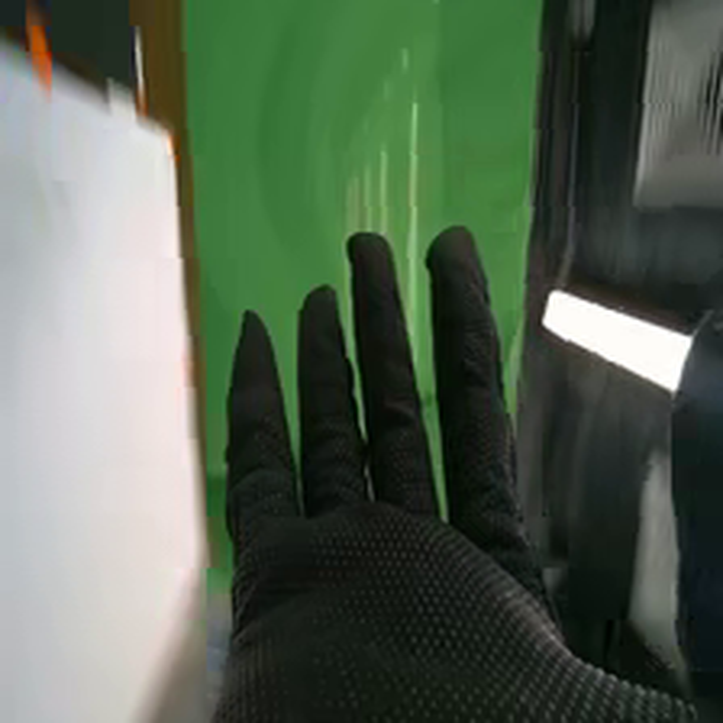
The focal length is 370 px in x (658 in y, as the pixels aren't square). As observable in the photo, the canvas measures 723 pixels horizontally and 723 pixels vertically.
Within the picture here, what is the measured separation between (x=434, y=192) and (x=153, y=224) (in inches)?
40.34

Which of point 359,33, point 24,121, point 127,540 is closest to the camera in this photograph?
point 24,121

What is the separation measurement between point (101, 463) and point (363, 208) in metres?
1.023

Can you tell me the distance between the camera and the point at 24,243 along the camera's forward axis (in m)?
0.211

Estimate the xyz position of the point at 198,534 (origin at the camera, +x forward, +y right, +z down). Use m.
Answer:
(0.490, -0.225, 0.133)

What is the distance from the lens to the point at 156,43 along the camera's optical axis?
0.388m

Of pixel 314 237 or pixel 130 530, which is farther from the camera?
pixel 314 237

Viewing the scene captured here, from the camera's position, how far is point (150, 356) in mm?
360

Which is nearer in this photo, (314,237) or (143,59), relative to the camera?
(143,59)

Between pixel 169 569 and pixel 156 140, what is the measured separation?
10.30 inches

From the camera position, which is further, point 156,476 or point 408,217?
point 408,217

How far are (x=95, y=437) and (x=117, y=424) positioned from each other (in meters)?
0.031

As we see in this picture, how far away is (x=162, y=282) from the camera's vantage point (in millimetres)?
390

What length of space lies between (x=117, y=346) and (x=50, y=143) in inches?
4.10

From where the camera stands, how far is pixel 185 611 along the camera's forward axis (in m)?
0.442

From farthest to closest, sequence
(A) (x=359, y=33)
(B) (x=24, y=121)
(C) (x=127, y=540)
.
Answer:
(A) (x=359, y=33) → (C) (x=127, y=540) → (B) (x=24, y=121)

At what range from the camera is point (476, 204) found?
1274mm

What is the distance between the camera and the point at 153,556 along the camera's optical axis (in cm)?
36.6

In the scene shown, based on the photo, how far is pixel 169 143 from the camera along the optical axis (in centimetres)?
41.3

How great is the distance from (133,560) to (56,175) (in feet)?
0.643

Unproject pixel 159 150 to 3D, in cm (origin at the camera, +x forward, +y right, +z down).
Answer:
(38.5, -21.8, -12.5)

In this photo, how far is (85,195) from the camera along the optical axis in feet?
0.869

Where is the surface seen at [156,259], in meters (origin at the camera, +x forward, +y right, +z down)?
(0.376, -0.216, -0.058)
